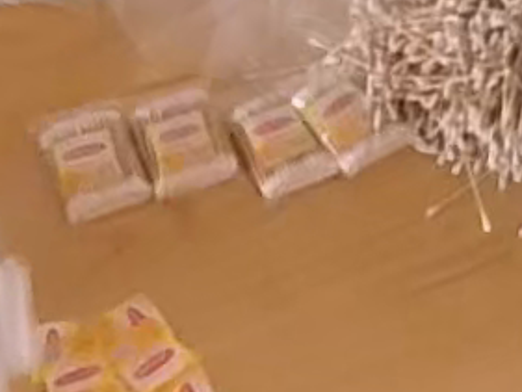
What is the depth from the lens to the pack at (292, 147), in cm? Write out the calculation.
Edge pixels: (264, 96), (300, 190)
Physical size across the view ≈ 7.0 cm
Size in the image = √((300 − 264)² + (190 − 96)²) = 101 px
Focal length ≈ 1050 px
Distance = focal length × physical size / size in the image = 1050 × 7.0 / 101 = 72.8 cm
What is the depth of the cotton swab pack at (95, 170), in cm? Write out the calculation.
Edge pixels: (74, 109), (112, 213)
Physical size across the view ≈ 7.6 cm
Size in the image = √((112 − 74)² + (213 − 109)²) = 111 px
Distance = focal length × physical size / size in the image = 1050 × 7.6 / 111 = 71.9 cm
